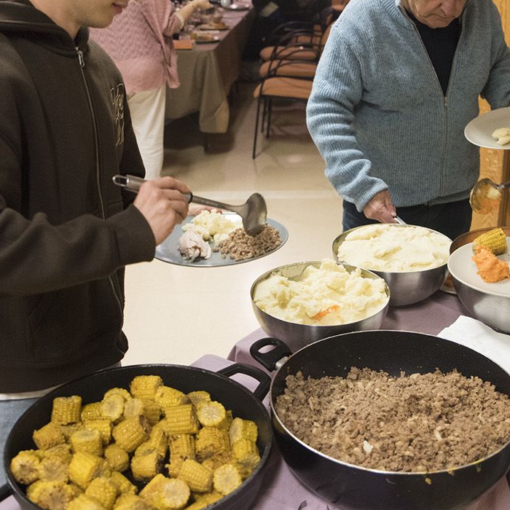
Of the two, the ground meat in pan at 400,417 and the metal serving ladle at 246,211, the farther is the metal serving ladle.
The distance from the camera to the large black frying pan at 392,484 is 4.2 feet.
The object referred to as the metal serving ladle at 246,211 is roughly 1.1 feet long.
